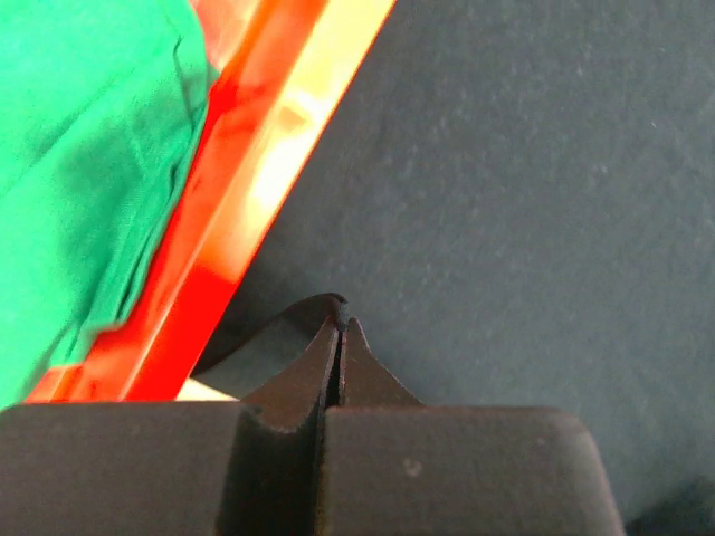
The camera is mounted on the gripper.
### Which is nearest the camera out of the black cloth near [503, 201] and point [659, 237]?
The black cloth near [503, 201].

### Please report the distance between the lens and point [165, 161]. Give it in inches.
About 5.9 in.

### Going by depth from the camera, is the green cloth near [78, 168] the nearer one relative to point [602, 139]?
Yes.

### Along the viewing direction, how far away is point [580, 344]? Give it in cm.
About 28.7 cm.

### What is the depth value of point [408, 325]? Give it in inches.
About 8.8 in.

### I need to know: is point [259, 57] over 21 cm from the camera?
No.

